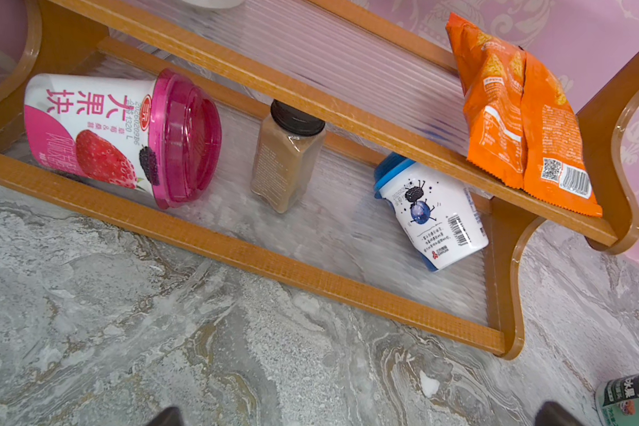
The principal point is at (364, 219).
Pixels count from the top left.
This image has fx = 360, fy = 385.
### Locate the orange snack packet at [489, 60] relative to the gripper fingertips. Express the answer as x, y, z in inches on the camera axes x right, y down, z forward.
3.6, -6.2, 6.4

